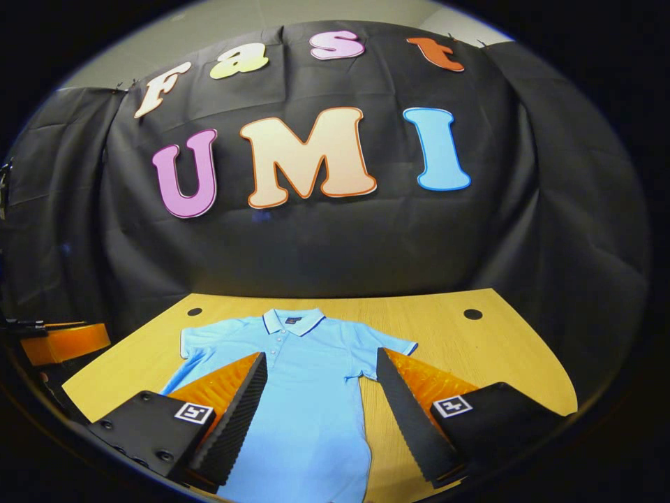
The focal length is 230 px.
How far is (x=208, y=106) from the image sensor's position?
0.49 m

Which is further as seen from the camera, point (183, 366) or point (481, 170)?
point (481, 170)

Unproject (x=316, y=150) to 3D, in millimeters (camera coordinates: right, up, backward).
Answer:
(-45, 308, -543)

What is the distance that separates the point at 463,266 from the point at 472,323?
0.797ft

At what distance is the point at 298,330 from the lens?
19.51 inches

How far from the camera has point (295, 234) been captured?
24.14 inches

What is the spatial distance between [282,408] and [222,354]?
0.21 m

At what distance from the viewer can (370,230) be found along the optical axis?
0.60 meters

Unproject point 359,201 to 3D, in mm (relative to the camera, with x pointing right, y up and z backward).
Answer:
(67, 151, -581)

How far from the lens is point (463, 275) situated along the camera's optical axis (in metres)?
0.63

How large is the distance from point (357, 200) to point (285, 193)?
0.646 feet

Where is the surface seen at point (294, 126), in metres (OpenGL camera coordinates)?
(-0.106, 0.395, -0.524)

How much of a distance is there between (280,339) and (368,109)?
28.49 inches

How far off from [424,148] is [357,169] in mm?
210

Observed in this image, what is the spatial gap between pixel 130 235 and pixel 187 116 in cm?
55.6

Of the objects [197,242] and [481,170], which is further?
[197,242]

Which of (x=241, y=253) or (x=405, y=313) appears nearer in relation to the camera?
(x=405, y=313)

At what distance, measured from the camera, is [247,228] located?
0.61m

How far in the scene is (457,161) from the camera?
20.96 inches

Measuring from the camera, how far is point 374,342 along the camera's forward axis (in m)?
0.44

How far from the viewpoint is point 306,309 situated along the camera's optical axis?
0.61m
